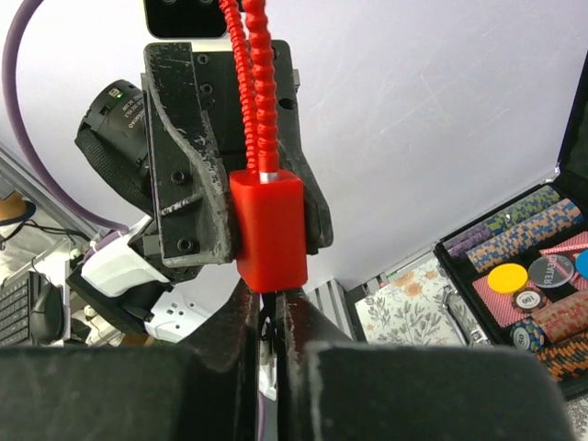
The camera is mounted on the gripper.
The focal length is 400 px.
Question: How much extra distance from the camera does the point at <111, 273> have compared with the point at <285, 127>? [cm] Just the number.
Answer: 27.3

Question: How far are the point at <66, 224> and the point at <111, 273> from each other? [cm] Just the number.
Answer: 34.2

Question: Tell me the distance between the camera and the point at <66, 224>. [cm] Just the number.
Answer: 69.4

Question: How much farther into the scene does the point at <357, 297> lie than the point at <189, 249>? [cm] Just the number.
Answer: 59.7

Question: How far is the point at <90, 271> from me, looking through this camera? [cm] Just the number.
Answer: 44.8

Question: How far off is the point at <357, 297> from the point at <189, 249>? [cm] Just the number.
Answer: 63.4

